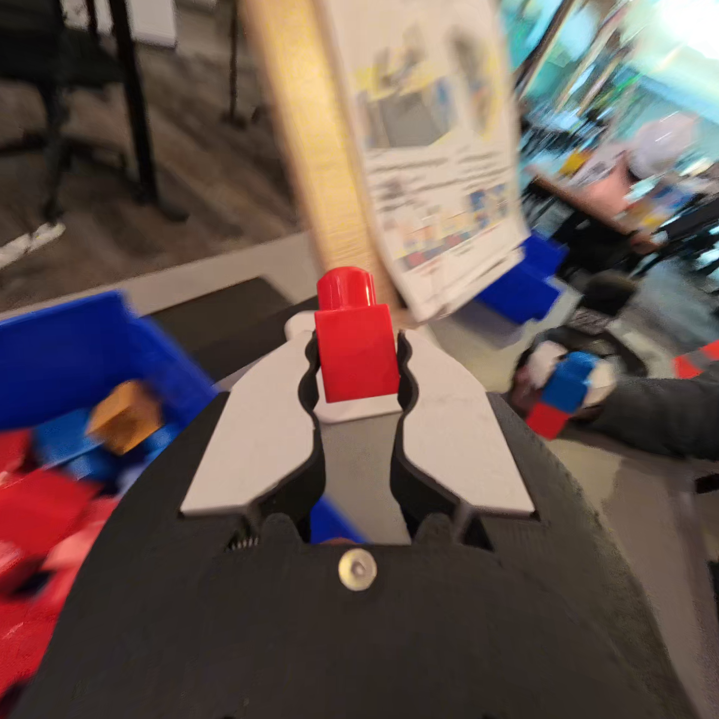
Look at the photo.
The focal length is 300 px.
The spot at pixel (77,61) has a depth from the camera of 44.6 in.
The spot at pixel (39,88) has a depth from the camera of 45.5 in.
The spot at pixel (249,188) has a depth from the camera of 81.2 in.
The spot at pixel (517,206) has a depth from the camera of 14.6 in.
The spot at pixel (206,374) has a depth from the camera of 12.7 in.
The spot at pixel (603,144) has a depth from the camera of 61.8 in.
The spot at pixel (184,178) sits 74.0 in from the camera.
